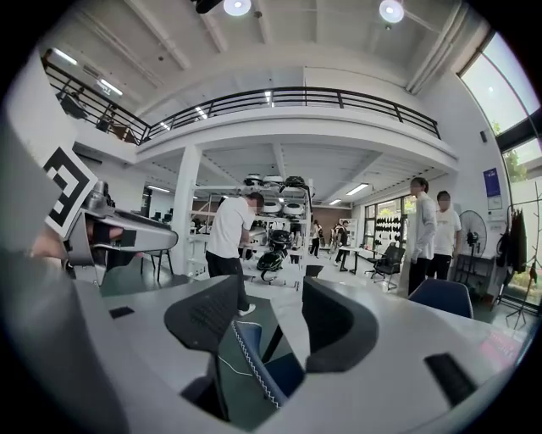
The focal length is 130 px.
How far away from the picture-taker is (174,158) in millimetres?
3018

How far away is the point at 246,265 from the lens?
202.6cm

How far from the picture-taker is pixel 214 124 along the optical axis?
1826 mm

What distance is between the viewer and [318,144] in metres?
2.230

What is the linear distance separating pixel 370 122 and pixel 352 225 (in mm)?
4060

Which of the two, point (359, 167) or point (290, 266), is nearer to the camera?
point (290, 266)

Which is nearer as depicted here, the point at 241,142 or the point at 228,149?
the point at 241,142

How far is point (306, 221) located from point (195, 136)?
2487 millimetres

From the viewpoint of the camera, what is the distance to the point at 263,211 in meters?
1.796

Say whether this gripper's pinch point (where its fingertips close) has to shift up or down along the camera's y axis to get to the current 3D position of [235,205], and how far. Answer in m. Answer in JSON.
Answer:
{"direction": "up", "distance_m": 0.147}

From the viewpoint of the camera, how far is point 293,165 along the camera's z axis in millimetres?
3224

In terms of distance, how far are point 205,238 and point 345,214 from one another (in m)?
4.947

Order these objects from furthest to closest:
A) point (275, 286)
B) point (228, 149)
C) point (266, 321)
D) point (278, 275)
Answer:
point (228, 149) → point (275, 286) → point (278, 275) → point (266, 321)

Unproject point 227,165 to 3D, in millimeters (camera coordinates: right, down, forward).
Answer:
(-1310, -1457, 3550)

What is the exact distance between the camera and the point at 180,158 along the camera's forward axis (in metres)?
3.049

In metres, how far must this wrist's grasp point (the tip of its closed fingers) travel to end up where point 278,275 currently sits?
1.790

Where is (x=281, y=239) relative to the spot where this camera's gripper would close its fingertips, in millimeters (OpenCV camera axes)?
(142, 278, 1580)

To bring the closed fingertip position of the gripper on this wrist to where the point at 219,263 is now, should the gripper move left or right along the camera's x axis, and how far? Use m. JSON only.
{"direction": "left", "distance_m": 0.536}

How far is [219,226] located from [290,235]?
97.5 cm

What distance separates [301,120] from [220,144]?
55.62 inches

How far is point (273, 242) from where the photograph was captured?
1.704 metres

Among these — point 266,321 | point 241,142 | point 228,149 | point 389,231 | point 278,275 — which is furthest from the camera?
point 389,231

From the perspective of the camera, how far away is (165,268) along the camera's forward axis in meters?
2.057

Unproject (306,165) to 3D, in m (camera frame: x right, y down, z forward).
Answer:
(0.925, -1.277, 3.143)

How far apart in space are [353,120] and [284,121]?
1.061 meters

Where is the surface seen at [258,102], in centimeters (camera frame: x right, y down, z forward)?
(-25.6, -226.5, 207.3)

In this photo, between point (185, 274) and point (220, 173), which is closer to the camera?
point (185, 274)
